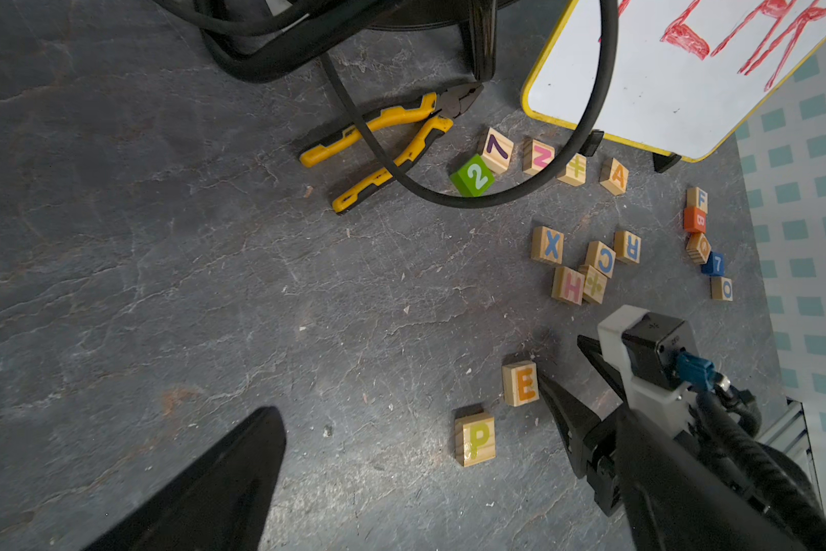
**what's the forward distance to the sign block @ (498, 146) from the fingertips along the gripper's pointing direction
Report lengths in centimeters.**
Looks like 25.9 cm.

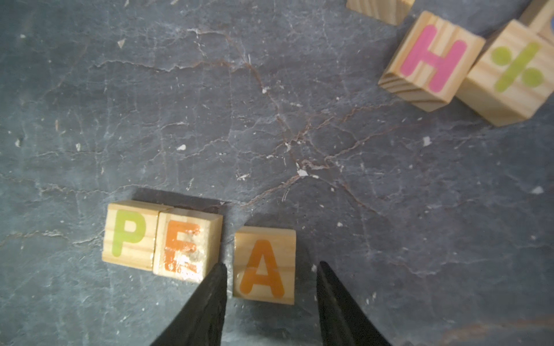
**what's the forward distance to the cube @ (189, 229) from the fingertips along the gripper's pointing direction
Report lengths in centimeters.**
Looks like 1.2 cm.

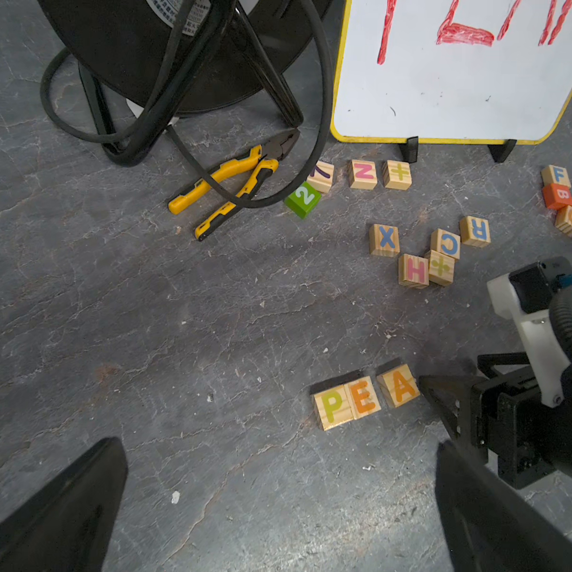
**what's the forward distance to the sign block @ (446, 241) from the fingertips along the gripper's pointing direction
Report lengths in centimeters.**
Looks like 28.7 cm.

